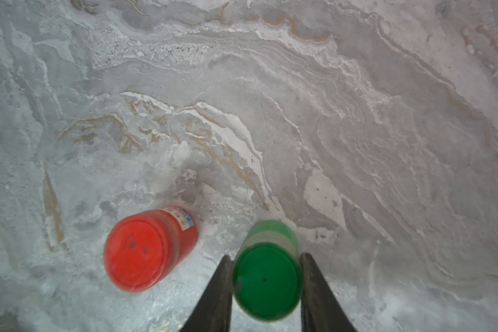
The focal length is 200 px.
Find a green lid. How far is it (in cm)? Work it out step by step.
Position in the image: (266, 273)
Opposite edges: (233, 281), (301, 281)
Size in pixels = 301 − 233 = 68 px
Physical size ≈ 2.8 cm
Depth = focal length × physical size / size in pixels = 200 × 2.8 / 68 = 8.2 cm
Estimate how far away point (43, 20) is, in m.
0.16
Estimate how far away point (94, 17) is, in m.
0.15
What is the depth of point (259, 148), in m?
0.13
